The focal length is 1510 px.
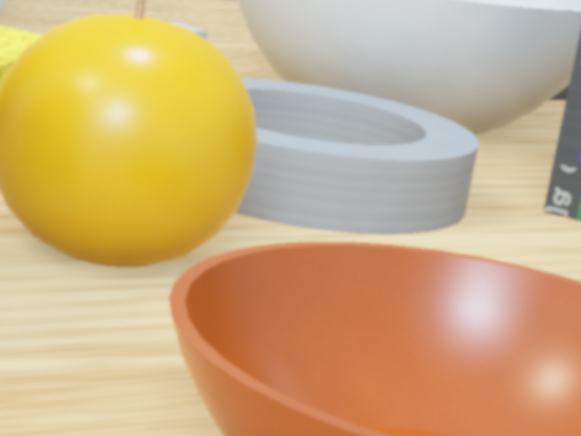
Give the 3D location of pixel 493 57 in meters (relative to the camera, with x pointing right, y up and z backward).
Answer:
(0.076, 0.061, -0.580)

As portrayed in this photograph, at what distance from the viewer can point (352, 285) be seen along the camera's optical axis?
0.33 meters

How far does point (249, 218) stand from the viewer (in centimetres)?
46.7

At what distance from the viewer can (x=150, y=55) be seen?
1.225ft

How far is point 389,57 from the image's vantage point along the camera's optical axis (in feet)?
1.90

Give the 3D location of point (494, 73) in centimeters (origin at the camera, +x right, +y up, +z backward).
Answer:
(7.8, 5.5, -58.5)

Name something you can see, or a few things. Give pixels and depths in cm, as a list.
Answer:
- bowl [478, 396]: 32.4 cm

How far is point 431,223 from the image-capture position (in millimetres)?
484

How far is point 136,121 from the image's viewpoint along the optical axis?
0.37m

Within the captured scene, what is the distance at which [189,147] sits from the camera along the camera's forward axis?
37.1 cm

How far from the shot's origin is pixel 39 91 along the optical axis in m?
0.37
